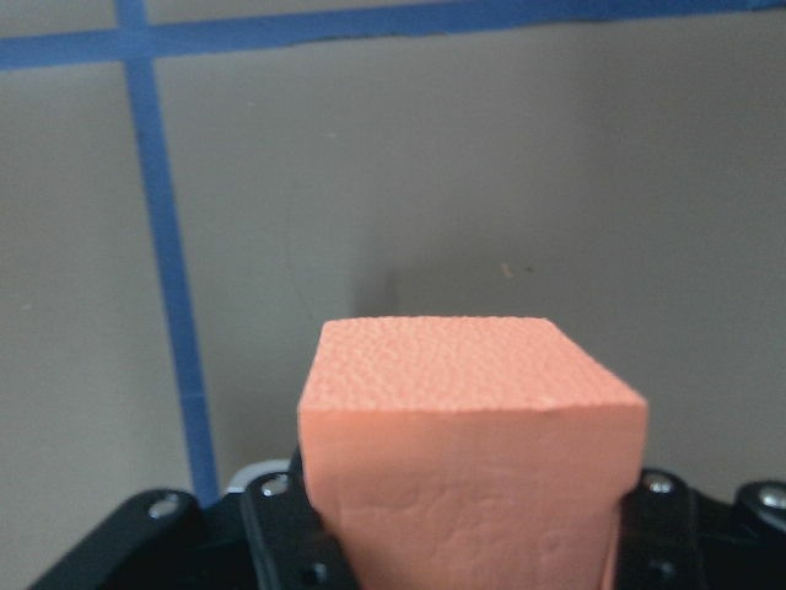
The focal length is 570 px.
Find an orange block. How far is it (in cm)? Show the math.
Pixel: (470, 448)
Edge pixels: (302, 453), (641, 453)
Size in pixels = 641 - 302 = 339 px
Real size ≈ 5.7 cm
Distance = focal length * real size / size in pixels = 570 * 5.7 / 339 = 9.6 cm
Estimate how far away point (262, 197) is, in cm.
17.1
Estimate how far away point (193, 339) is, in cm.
17.9
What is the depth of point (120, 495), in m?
0.188
